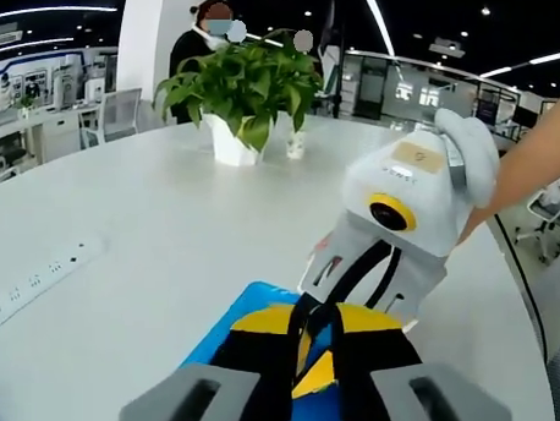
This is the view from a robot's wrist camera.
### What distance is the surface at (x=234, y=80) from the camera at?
roughly 46.4 centimeters

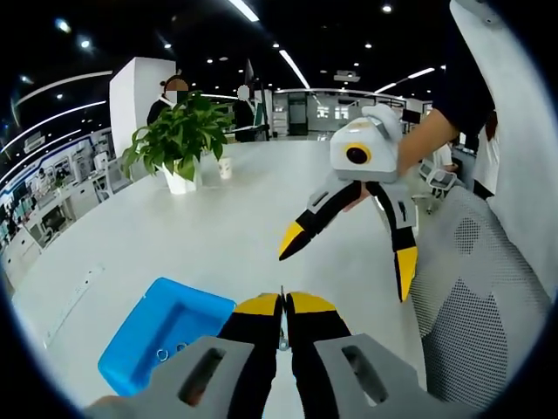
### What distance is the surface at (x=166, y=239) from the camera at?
roughly 34.6 centimeters

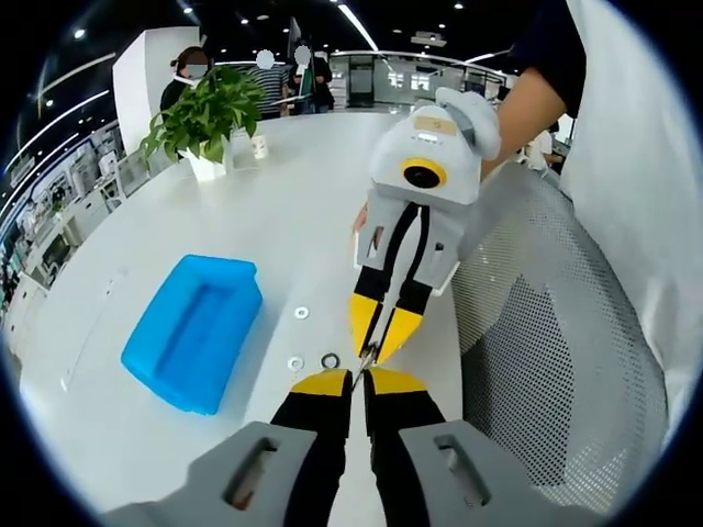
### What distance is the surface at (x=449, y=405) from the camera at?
roughly 17.0 centimeters

